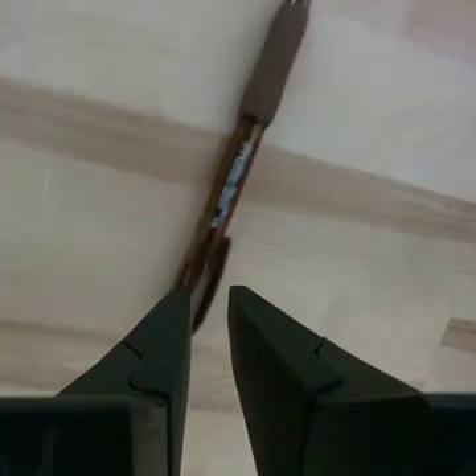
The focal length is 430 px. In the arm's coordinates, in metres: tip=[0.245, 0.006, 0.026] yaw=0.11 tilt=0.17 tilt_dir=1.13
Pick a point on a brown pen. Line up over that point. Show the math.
Brown pen: pixel (201, 270)
Going straight down, the gripper lands at: (201, 269)
Gap right in the image ~ 0.000 m
Gap up in the image ~ -0.001 m
Image right, in the arm's axes = (cos(yaw), sin(yaw)) = (cos(0.11), sin(0.11)) = (0.994, 0.110)
Image up, in the arm's axes = (-sin(yaw), cos(yaw)) = (-0.110, 0.994)
Move = gap right * image right + gap up * image up = 0.000 * (0.994, 0.110) + (-0.001) * (-0.110, 0.994) = (0.000, -0.001) m
Goal = tip + move = (0.245, 0.006) + (0.000, -0.001) = (0.245, 0.005) m
Distance to move = sqrt(0.000**2 + (-0.001)**2) = 0.001 m
Already lined up (within 0.02 m)? 0.001 < 0.02, so yes
